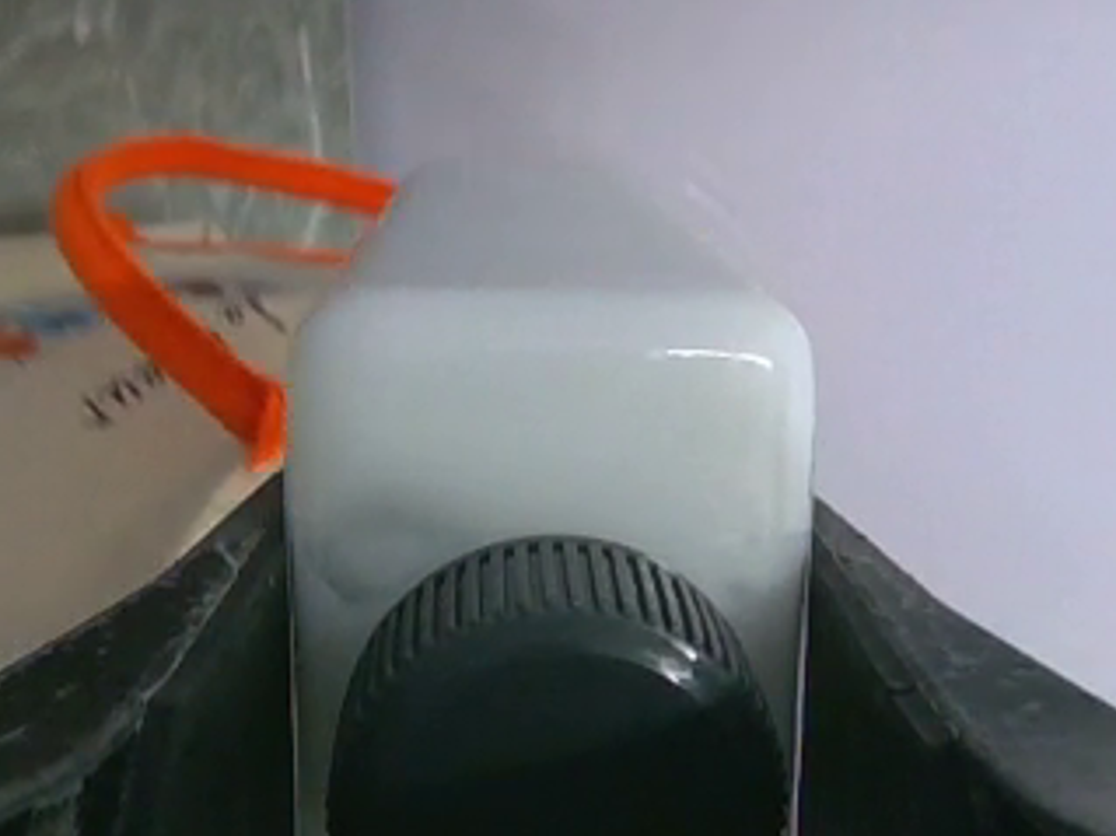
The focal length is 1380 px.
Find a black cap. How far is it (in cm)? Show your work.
Position in the image: (558, 767)
Opposite edges: (330, 776), (785, 776)
Apparent size = 785 − 330 = 455 px
True size ≈ 3.4 cm
Depth = focal length × true size ÷ apparent size = 1380 × 3.4 ÷ 455 = 10.3 cm
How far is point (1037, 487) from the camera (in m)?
0.704
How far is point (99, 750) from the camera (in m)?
0.076
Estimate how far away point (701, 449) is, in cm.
11.6
